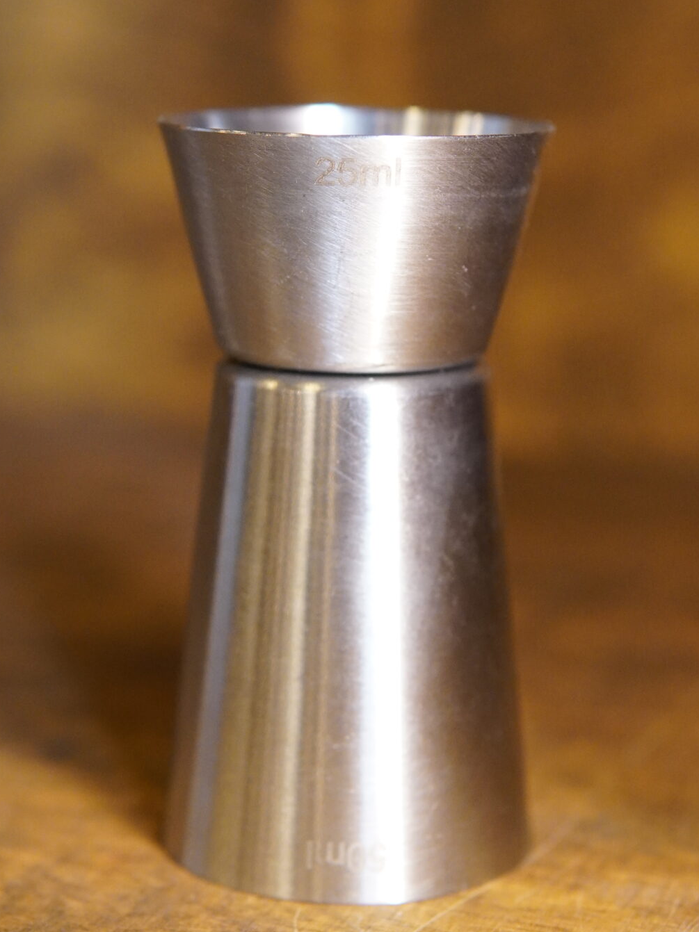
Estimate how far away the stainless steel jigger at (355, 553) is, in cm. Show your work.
Opposite edges: (355, 106), (329, 904)
Actual size ≈ 8.9 cm
Apparent size = √((355 − 329)² + (904 − 106)²) = 798 px
Focal length ≈ 2220 px
Distance from the camera = focal length × actual size / apparent size = 2220 × 8.9 / 798 = 24.8 cm
